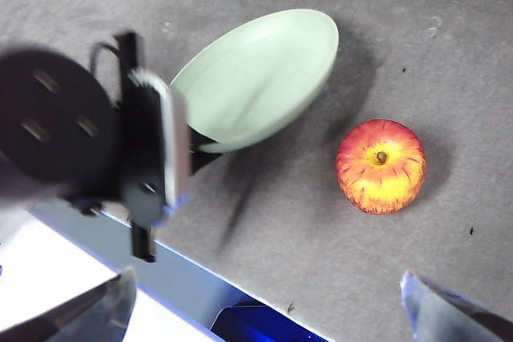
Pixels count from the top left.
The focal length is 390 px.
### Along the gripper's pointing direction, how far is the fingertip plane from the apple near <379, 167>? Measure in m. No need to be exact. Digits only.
0.16

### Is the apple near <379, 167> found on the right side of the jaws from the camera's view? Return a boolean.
true

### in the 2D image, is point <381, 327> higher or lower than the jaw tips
lower

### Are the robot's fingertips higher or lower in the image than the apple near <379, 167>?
lower

